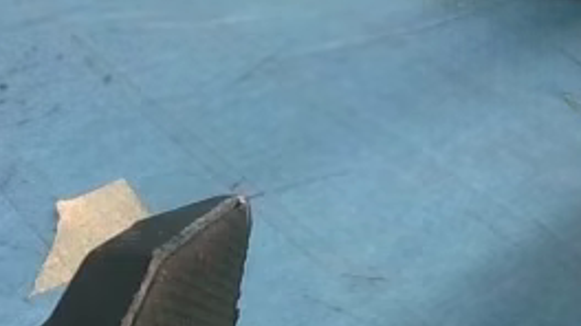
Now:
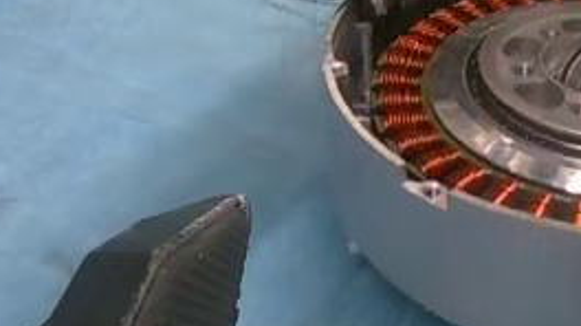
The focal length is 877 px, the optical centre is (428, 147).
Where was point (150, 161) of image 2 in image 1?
[496, 265]
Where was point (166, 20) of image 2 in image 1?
[503, 128]
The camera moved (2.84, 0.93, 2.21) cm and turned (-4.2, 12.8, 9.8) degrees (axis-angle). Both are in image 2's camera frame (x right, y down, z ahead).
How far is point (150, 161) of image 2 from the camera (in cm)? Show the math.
Same point in image 1: (496, 265)
Lens distortion: small
Without the rotation = (496, 265) rotated by (4.2, -12.8, -9.8) degrees = (314, 204)
Shift in x = 314 - 150 = 164 px
Pixels from centre = 314 - 428 = -114 px
Depth = (focal length * move right - pixels from centre * move ahead) / shift = (877 * 2.84 - (-114) * 2.21) / 164 = (2490.68 - (-251.94)) / 164 = 2742.62 / 164 = 16.7 cm
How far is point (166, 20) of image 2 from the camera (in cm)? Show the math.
Same point in image 1: (503, 128)
Lens distortion: small
Without the rotation = (503, 128) rotated by (4.2, -12.8, -9.8) degrees = (297, 67)
Shift in x = 297 - 166 = 131 px
Pixels from centre = 297 - 428 = -131 px
Depth = (focal length * move right - pixels from centre * move ahead) / shift = (877 * 2.84 - (-131) * 2.21) / 131 = (2490.68 - (-289.51)) / 131 = 2780.19 / 131 = 21.2 cm
